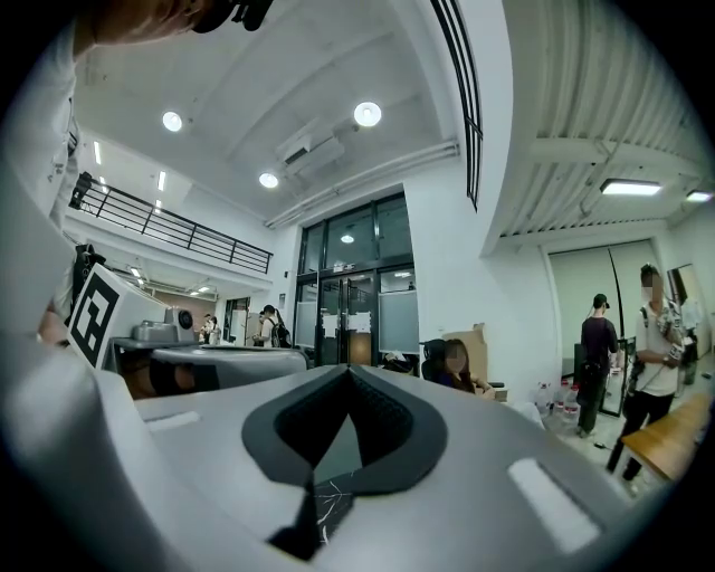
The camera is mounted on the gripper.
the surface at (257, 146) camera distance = 12.0 ft.
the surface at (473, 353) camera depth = 7.4 ft.
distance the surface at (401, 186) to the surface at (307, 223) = 10.4 ft.
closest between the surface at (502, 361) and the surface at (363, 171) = The surface at (502, 361).
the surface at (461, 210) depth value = 9.4 ft.
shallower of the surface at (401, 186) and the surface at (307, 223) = The surface at (401, 186).
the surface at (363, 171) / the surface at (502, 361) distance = 17.0 ft.
